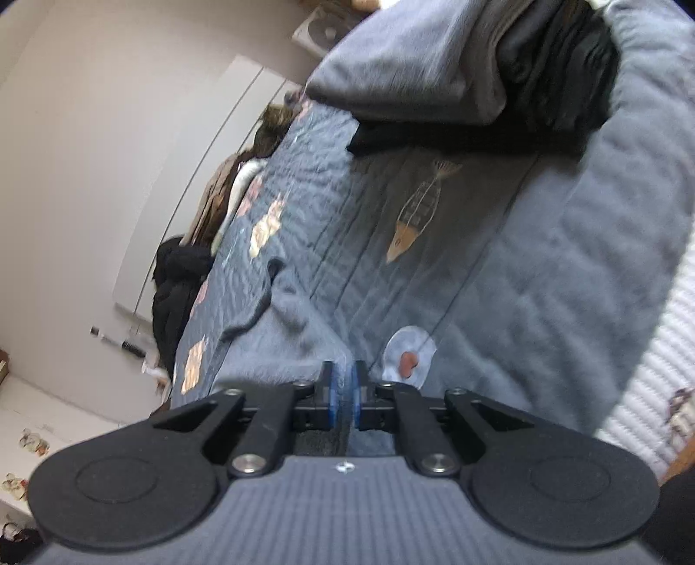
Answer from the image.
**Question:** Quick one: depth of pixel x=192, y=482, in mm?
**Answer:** Its depth is about 47 mm.

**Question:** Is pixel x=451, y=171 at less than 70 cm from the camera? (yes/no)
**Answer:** yes

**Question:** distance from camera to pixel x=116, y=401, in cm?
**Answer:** I'd estimate 200 cm.

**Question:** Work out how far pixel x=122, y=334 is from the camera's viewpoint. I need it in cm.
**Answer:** Around 185 cm.

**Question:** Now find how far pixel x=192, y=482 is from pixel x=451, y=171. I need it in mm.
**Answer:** About 356 mm.

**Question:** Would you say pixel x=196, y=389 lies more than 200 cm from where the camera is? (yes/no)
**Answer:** no

